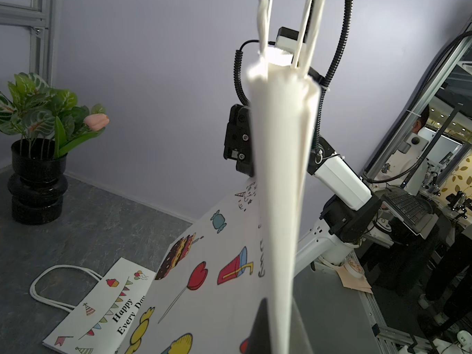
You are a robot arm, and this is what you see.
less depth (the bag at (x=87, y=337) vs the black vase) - the bag
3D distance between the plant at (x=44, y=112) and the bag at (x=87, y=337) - 442 millimeters
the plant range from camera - 498 millimeters
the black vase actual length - 195 millimeters
